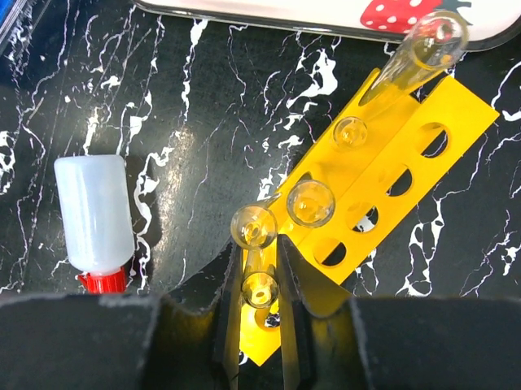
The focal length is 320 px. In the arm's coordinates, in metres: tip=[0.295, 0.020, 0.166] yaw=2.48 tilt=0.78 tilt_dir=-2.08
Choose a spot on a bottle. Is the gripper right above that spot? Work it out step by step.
Bottle: pixel (91, 182)
Where the gripper would land: (282, 207)
Offset right in the picture: about -0.166 m
Offset up in the picture: about 0.021 m
Picture right, in the arm's axes = (cos(yaw), sin(yaw)) = (cos(2.48), sin(2.48)) = (-0.789, 0.614)
Picture up, in the arm's axes = (-sin(yaw), cos(yaw)) = (-0.614, -0.789)
Move = offset right * picture right + offset up * picture up = -0.166 * (-0.789, 0.614) + 0.021 * (-0.614, -0.789) = (0.118, -0.118) m
Target = tip + move = (0.295, 0.020) + (0.118, -0.118) = (0.413, -0.098) m
Length of the move = sqrt(0.118^2 + (-0.118)^2) = 0.167 m
Lined up (within 0.02 m)? 0.167 >= 0.02, so no
